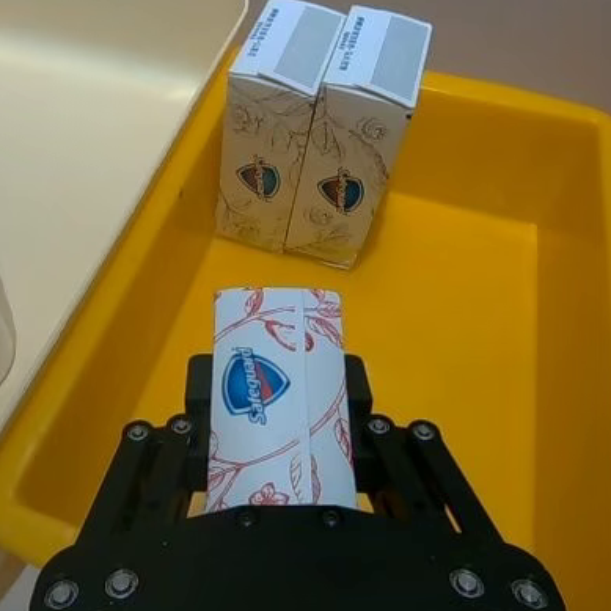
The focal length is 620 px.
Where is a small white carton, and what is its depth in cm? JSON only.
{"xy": [275, 74], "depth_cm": 23.1}
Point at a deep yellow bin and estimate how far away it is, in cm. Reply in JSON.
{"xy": [495, 318], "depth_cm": 28.5}
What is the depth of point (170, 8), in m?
0.363
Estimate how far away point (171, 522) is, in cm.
13.1
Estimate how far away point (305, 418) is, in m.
0.145
